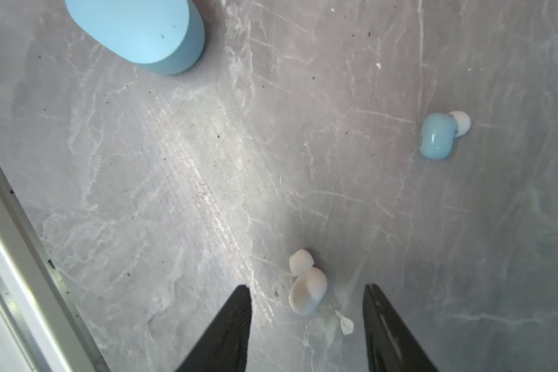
Which direction, right or left, would a camera pan that heads away from the light blue earbud at (438,135)?
left

With only rightward moves allowed in the camera's view, which of the light blue earbud at (438,135) or the white earbud at (308,289) should be moved to close the gap between them?
the white earbud

Going by the picture, should the shut light blue case at (131,5) be shifted left or right to make it more off-centre?
left

A hand reaching in from which edge of the photo is less likely to knock the shut light blue case at (131,5), left or right?
right

